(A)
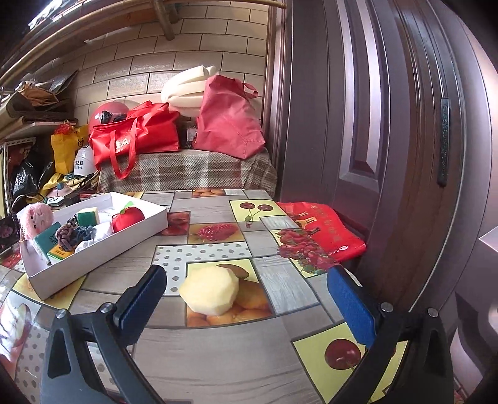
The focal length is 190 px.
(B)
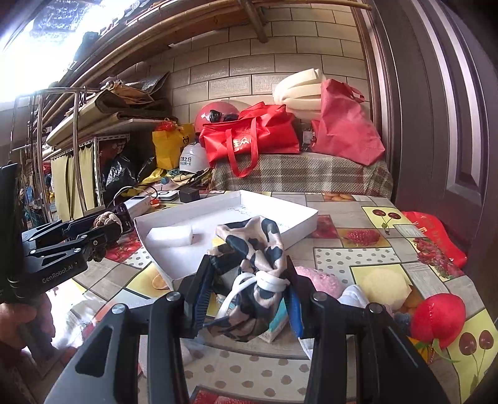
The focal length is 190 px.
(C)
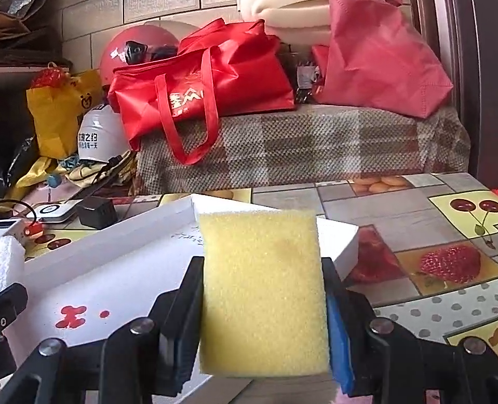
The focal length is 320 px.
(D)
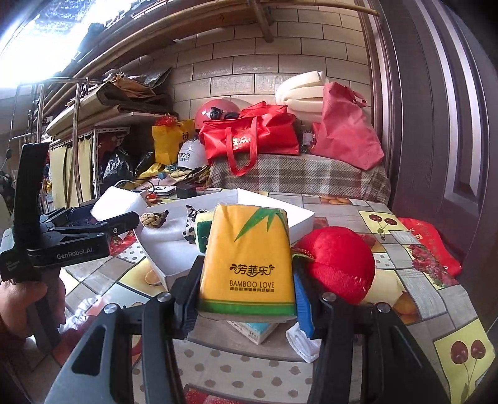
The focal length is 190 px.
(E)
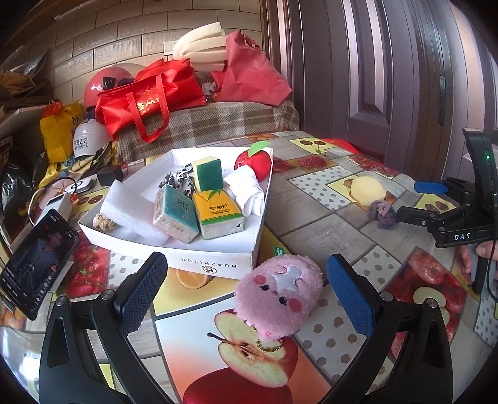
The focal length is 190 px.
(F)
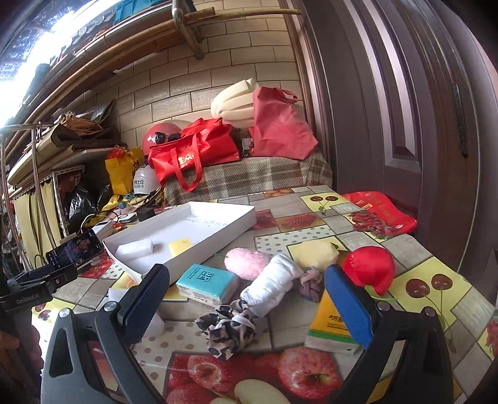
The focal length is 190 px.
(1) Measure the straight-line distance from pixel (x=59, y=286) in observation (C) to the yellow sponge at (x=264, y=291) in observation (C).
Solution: 0.316 meters
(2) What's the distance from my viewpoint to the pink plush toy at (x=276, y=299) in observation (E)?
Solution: 0.120 meters
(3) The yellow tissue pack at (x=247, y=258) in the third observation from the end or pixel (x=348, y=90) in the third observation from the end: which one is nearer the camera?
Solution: the yellow tissue pack at (x=247, y=258) in the third observation from the end
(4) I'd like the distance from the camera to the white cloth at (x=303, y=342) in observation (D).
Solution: 0.131 meters
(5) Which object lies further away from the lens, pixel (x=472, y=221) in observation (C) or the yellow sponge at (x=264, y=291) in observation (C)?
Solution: pixel (x=472, y=221) in observation (C)
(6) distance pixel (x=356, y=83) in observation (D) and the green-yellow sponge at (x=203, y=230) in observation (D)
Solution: 1.123 meters
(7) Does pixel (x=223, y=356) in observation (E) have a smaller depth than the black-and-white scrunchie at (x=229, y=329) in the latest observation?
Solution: yes
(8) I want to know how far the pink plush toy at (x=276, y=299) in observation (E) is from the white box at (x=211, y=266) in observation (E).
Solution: 0.073 meters
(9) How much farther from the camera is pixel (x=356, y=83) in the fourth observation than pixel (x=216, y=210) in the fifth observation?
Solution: 0.544 meters
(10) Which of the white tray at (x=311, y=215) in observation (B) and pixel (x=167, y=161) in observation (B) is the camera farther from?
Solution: pixel (x=167, y=161) in observation (B)
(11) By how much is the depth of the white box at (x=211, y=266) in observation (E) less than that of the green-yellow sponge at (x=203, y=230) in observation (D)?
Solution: 0.114 meters
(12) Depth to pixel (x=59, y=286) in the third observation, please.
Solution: 0.310 meters
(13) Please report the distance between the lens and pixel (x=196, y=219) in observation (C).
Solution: 0.452 meters
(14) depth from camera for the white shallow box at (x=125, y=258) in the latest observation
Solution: 0.341 meters
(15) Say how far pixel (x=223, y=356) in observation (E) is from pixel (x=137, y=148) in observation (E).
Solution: 0.704 meters
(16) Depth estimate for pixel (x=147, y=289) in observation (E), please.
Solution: 0.080 meters
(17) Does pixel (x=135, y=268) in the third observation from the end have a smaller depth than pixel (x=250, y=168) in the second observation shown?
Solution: yes
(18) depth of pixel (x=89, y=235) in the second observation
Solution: 0.138 meters
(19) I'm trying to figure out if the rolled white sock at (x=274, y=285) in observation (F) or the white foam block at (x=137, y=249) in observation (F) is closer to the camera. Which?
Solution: the rolled white sock
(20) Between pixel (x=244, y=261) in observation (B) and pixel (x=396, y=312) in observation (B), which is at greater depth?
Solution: pixel (x=396, y=312) in observation (B)
